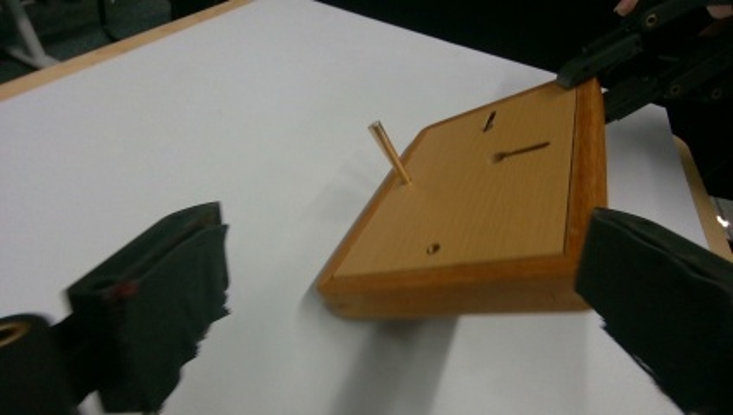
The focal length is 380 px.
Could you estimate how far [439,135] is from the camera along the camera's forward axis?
0.262 metres

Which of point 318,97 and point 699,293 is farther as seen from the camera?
point 318,97

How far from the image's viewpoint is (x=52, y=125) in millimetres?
259

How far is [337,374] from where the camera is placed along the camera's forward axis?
0.555ft

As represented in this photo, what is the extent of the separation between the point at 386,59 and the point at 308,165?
0.661 feet

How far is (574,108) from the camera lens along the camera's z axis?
19.8 centimetres

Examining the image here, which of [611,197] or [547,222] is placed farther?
[611,197]

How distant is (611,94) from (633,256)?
191mm

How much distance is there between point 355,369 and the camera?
6.77 inches

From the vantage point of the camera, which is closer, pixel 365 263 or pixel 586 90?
pixel 365 263

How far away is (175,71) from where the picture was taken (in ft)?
1.086

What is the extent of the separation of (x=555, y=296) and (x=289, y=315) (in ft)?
0.396

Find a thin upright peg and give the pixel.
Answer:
(391, 153)

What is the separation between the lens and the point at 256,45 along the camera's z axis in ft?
1.272

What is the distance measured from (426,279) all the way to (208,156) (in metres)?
0.186

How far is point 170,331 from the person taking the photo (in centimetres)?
6.7

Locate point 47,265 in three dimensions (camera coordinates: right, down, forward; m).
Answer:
(-0.159, 0.029, 0.186)

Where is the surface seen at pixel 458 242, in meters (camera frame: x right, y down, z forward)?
(0.038, 0.014, 0.153)
